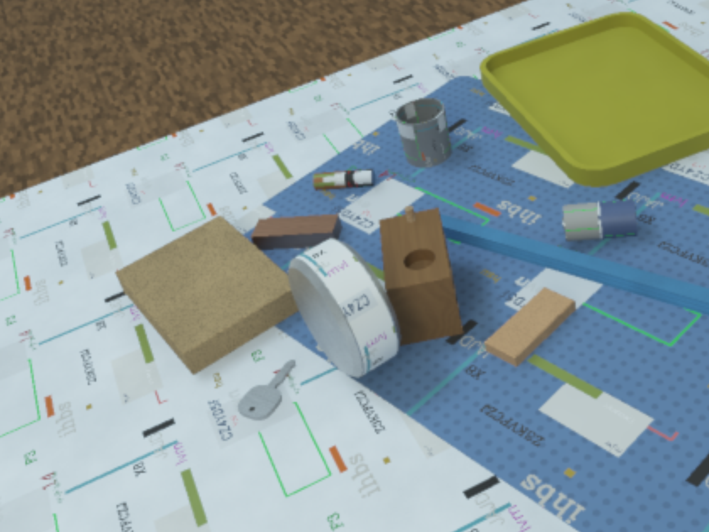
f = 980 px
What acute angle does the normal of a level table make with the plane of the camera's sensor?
38°
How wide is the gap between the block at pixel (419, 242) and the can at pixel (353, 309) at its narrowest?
0.008 m
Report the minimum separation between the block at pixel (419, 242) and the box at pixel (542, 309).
0.024 m
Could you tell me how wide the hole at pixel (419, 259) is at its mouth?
0.021 m
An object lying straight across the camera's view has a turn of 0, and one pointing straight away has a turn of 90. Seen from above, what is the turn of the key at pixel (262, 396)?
57°
